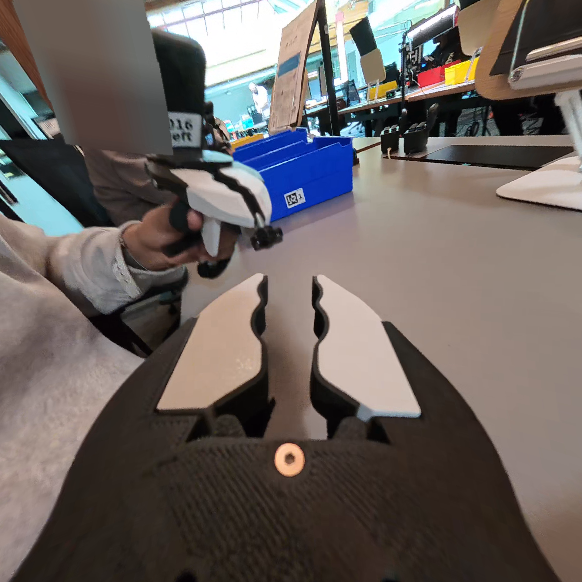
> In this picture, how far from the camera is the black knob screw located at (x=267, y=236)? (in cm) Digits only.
16.1
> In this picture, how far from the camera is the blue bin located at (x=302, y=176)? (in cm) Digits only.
48.4
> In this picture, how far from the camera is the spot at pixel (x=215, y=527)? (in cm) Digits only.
4.2
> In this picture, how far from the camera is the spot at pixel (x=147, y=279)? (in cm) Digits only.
31.8
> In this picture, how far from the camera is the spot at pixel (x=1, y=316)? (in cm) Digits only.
20.3
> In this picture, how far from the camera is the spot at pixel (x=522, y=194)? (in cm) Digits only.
33.3
